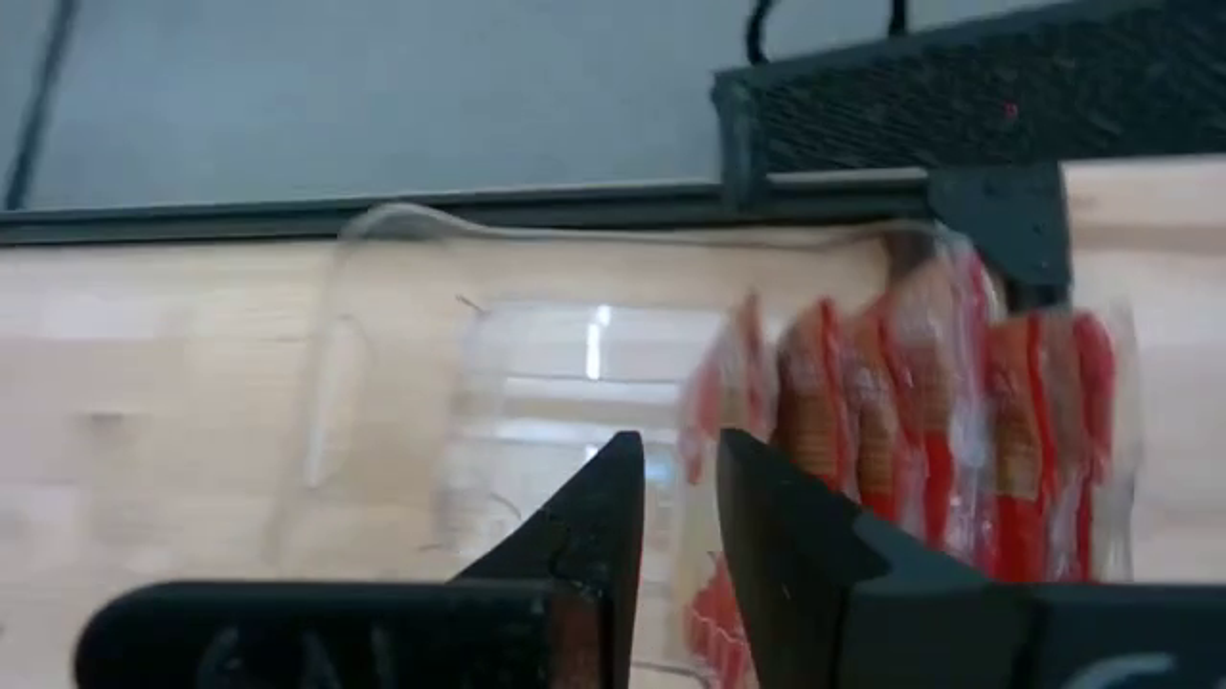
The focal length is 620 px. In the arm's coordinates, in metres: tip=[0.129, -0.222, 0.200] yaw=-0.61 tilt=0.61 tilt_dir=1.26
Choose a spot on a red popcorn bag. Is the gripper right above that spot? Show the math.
Red popcorn bag: at (815, 429)
Spot straight below the gripper: (721, 474)
Gap right in the picture ≈ 0.029 m
Gap up in the picture ≈ 0.008 m
Picture right, in the arm's axes = (cos(yaw), sin(yaw)) = (cos(-0.61), sin(-0.61)) = (0.820, -0.573)
Picture up, in the arm's axes = (-sin(yaw), cos(yaw)) = (0.573, 0.820)
Move = gap right × picture right + gap up × picture up = 0.029 × (0.820, -0.573) + 0.008 × (0.573, 0.820) = (0.028, -0.010) m
Goal = tip + move = (0.129, -0.222) + (0.028, -0.010) = (0.157, -0.232) m
Length of the move = √(0.028² + (-0.010)²) = 0.030 m
Lined up (within 0.02 m)? 0.030 ≥ 0.02, so no
